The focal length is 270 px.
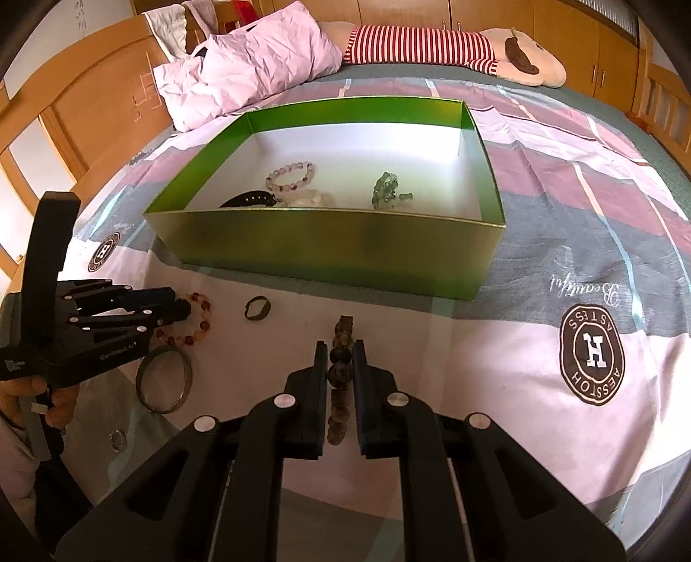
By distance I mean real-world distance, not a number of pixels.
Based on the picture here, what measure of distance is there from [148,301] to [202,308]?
52mm

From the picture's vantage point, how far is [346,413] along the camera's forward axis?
0.117 metres

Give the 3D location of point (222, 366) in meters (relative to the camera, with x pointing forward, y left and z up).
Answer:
(0.173, 0.086, -0.061)

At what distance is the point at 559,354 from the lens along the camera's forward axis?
0.437 feet

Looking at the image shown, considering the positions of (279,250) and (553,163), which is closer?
(279,250)

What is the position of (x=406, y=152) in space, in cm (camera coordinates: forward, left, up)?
(28.4, -7.8, 15.4)

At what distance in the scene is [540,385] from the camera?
4.99 inches

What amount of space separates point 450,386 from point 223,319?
6.73 inches

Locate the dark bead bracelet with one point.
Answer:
(340,372)

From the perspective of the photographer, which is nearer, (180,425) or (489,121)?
(180,425)

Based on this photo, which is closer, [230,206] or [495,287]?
[495,287]

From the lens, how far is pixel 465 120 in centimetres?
21.0

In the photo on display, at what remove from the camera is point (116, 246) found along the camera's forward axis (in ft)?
0.987

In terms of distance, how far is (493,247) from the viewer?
4.90 inches

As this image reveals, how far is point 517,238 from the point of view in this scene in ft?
0.631

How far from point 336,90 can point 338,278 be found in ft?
1.789

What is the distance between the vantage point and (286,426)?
70 millimetres

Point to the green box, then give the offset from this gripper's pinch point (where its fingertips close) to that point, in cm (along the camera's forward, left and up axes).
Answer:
(328, 247), offset (3.3, 0.8, 5.8)

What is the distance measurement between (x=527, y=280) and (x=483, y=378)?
0.282ft
